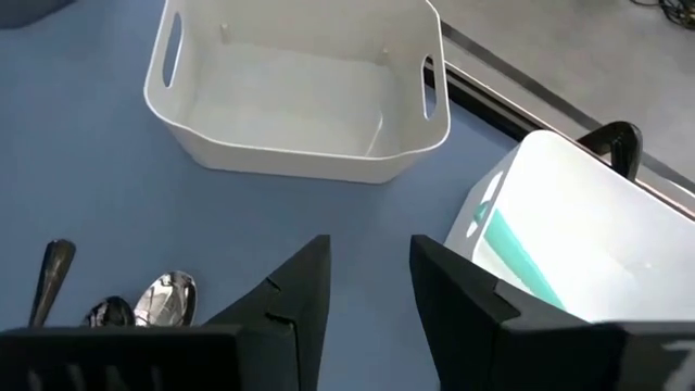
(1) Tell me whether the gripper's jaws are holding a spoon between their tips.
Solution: No, there is nothing between the tips of the jaws.
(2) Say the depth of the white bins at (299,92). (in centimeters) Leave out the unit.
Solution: 31.7
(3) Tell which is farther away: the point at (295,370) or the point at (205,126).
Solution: point at (205,126)
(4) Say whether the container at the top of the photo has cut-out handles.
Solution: Yes, it has oval cut-out handles on its sides.
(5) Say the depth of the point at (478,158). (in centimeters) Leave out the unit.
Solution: 33.5
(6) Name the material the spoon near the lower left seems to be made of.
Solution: Shiny metal
